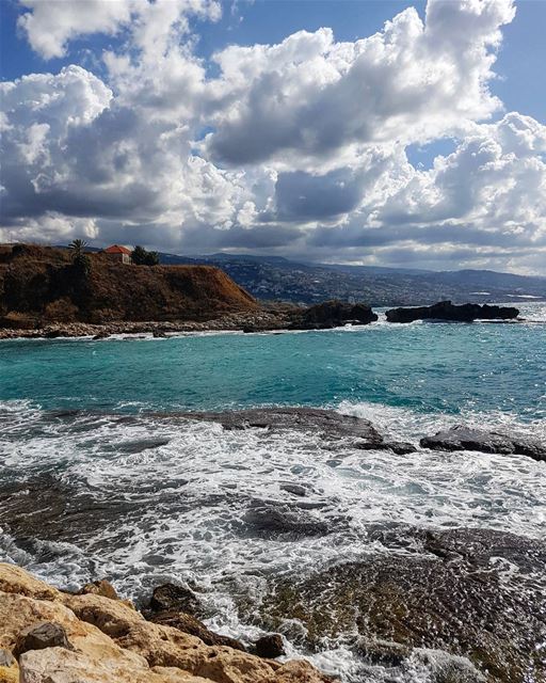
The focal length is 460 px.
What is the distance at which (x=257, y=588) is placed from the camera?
365 inches

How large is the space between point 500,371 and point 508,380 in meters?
3.96

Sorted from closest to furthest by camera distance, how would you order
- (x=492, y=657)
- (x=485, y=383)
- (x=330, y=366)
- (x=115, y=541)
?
(x=492, y=657) < (x=115, y=541) < (x=485, y=383) < (x=330, y=366)

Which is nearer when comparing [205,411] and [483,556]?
[483,556]

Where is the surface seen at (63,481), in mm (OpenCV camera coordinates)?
(-6809, 4557, 15000)

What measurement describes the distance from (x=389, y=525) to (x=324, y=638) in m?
4.65

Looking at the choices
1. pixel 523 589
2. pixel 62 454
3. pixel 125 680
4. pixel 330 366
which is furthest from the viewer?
pixel 330 366

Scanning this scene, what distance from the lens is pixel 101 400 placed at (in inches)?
1089

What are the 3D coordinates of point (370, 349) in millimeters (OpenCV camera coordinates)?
(11077, 908, 52406)

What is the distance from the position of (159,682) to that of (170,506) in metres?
8.79

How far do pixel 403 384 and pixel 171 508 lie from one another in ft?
70.6

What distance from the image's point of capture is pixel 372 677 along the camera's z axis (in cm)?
708

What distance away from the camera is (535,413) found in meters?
23.0

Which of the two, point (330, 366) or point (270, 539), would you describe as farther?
point (330, 366)

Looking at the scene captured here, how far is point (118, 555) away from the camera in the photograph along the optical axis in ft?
35.1

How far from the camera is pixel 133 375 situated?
37.0m

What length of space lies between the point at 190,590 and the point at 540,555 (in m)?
7.81

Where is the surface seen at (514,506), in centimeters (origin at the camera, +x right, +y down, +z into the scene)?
(685, 467, 1309)

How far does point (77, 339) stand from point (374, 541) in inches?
2550

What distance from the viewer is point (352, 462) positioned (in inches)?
659

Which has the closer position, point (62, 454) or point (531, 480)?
point (531, 480)

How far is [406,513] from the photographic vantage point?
12.6 m

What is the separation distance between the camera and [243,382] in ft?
107
